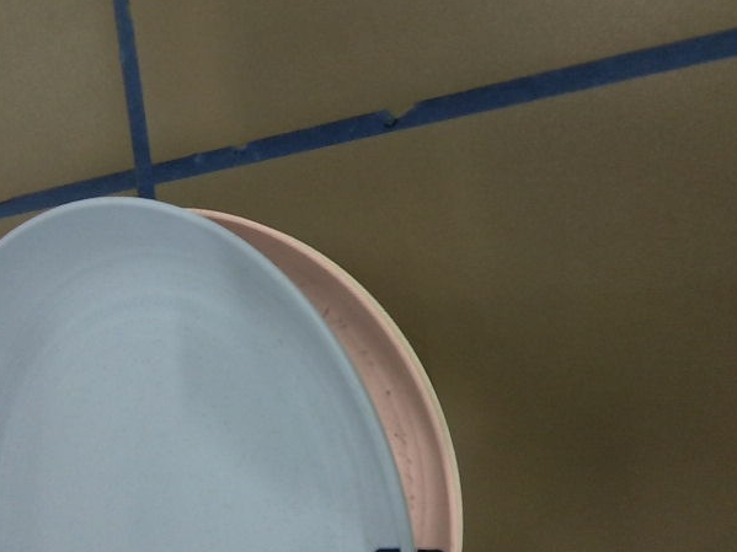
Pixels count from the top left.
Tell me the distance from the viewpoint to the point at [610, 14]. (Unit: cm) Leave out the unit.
21.5
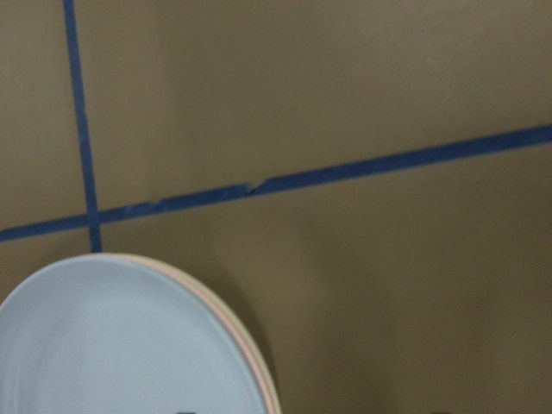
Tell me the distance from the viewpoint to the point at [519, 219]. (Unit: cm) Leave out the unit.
22.6
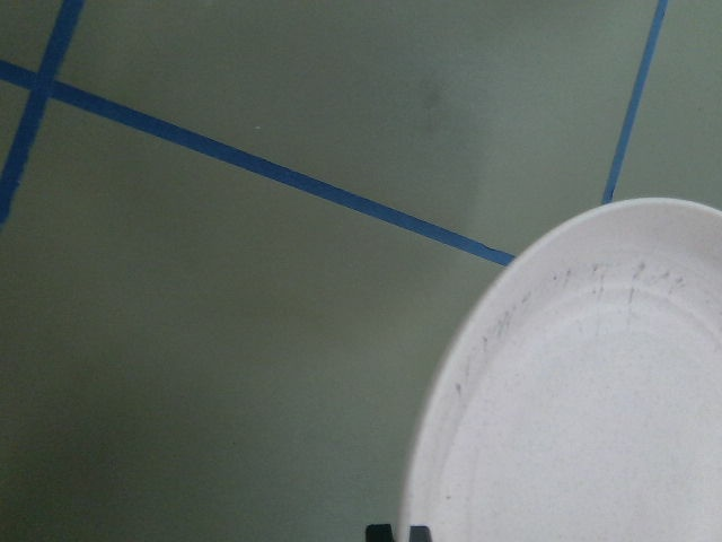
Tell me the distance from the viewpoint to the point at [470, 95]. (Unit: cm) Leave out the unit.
37.9
